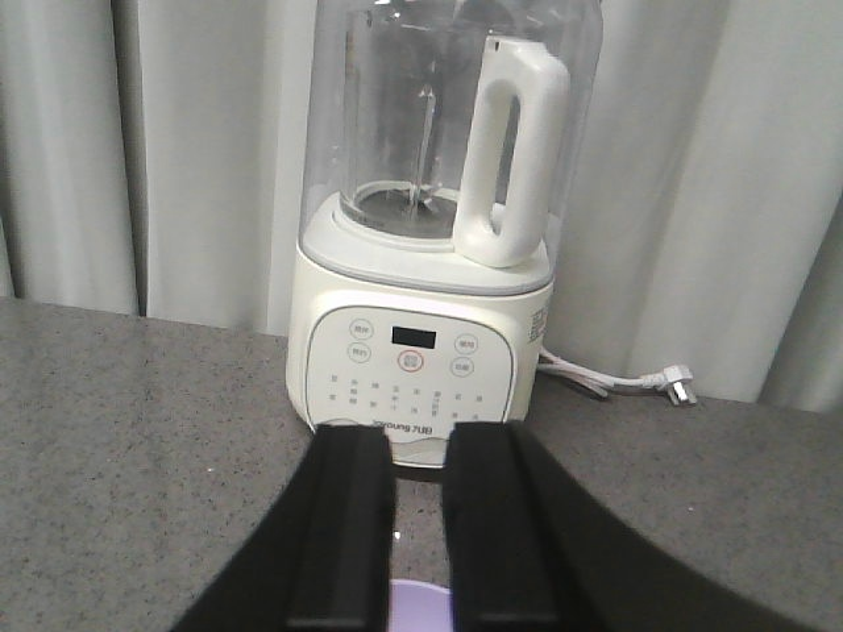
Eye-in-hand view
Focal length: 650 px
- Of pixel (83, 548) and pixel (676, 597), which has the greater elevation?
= pixel (676, 597)
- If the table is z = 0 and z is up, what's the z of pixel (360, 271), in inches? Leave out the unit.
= 6.7
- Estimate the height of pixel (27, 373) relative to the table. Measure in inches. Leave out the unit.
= 0.0
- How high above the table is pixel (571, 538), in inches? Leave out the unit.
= 11.9
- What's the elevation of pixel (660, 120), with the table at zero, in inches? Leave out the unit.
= 10.3
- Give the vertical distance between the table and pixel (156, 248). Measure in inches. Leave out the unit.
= 3.2
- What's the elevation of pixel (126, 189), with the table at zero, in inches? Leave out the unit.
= 5.2
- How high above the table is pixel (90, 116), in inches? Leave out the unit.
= 7.9
